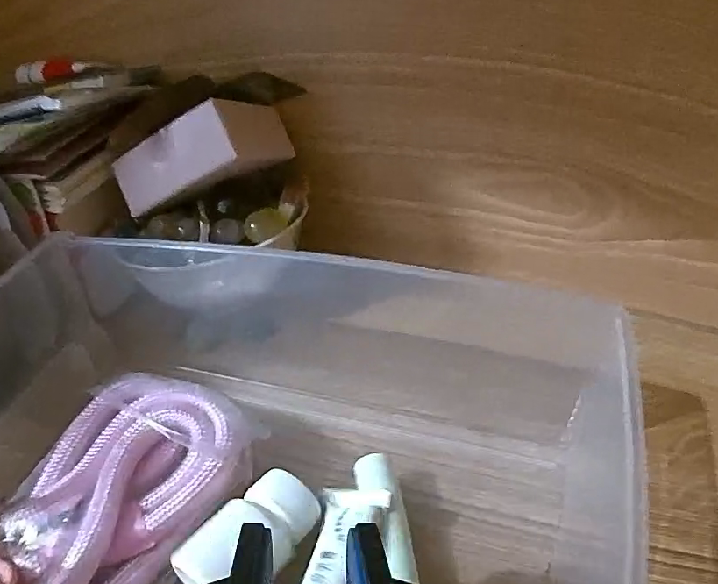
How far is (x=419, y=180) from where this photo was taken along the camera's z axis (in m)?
0.301

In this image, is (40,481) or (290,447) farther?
(290,447)

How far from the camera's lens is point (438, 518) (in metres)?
0.190

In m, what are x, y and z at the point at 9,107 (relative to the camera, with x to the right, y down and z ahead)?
(-0.175, -0.108, 0.230)

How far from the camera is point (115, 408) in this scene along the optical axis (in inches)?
8.01

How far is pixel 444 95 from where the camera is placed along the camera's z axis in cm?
27.0

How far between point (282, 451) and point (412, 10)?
222mm

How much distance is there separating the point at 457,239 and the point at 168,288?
164 millimetres

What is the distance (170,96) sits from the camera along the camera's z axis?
251 millimetres

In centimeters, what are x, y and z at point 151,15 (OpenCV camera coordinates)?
(-11.8, -17.6, 28.4)

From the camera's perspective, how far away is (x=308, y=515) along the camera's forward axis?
0.545 ft

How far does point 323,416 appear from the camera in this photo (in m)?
0.234

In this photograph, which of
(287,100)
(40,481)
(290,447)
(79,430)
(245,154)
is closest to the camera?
(40,481)

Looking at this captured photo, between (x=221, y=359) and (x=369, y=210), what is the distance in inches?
4.97

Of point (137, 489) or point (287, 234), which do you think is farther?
point (287, 234)

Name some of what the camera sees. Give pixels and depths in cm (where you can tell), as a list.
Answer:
- white bottle (214, 546): 14.8 cm
- pink rope (121, 477)
- clear plastic bin (634, 442)

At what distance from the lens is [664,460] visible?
208mm

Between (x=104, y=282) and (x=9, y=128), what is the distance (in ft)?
0.311
